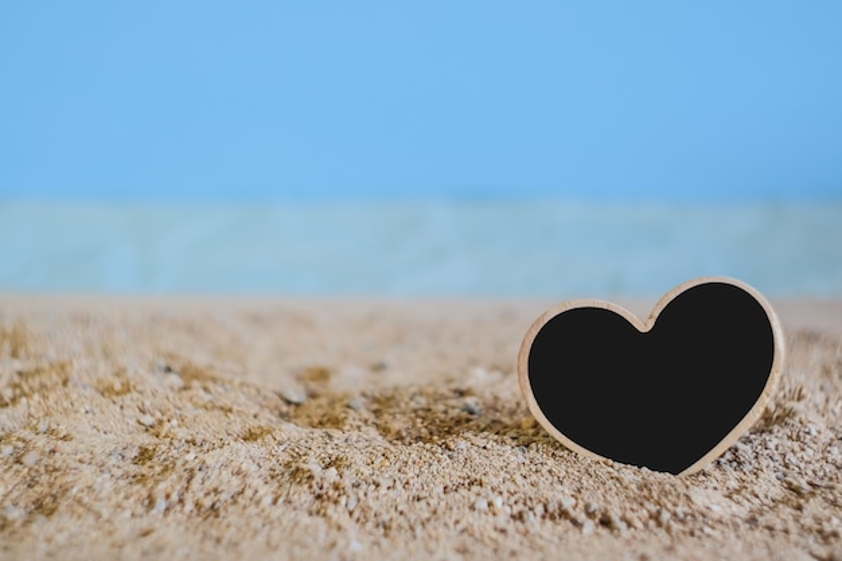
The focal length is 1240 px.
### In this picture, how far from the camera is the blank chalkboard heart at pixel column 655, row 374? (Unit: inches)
12.7in

